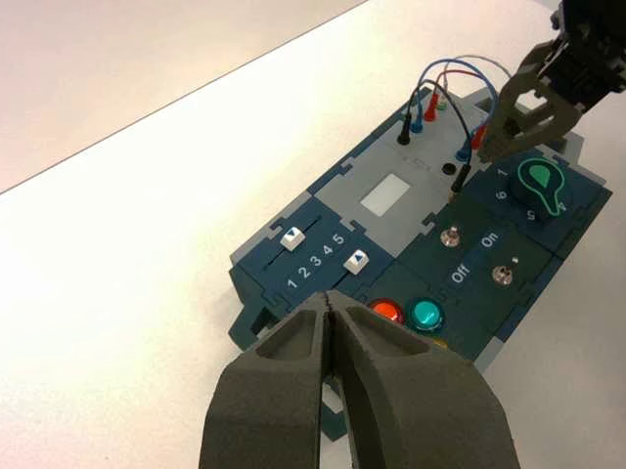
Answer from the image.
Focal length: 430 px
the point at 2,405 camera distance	0.372 m.
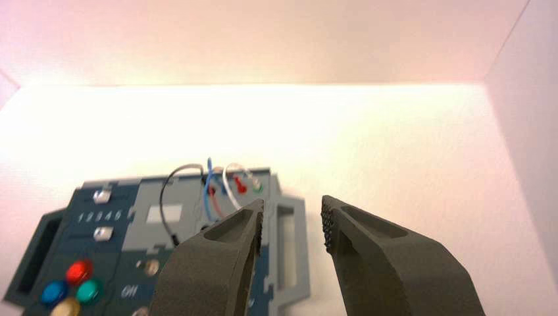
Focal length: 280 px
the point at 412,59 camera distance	0.523 m.
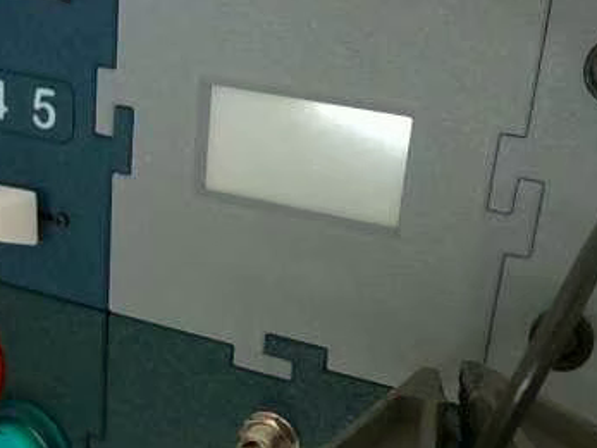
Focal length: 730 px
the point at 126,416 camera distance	0.207 m.
